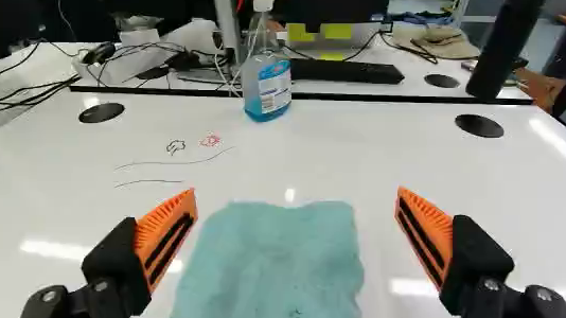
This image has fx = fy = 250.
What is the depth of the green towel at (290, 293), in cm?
24.9
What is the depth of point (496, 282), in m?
0.105
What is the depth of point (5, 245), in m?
0.307
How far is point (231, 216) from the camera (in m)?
0.327
